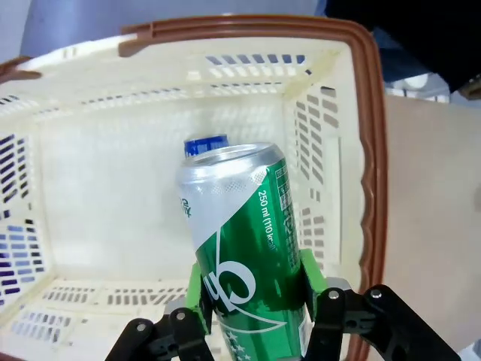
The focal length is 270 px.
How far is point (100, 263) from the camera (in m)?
0.339
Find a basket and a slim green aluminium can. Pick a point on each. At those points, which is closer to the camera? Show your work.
Basket: pixel (99, 114), depth ≈ 30.7 cm
Slim green aluminium can: pixel (234, 189), depth ≈ 9.7 cm
Compare the depths: 9.7 < 30.7
Closer: slim green aluminium can
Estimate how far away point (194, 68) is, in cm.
19.4
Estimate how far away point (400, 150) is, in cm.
36.2
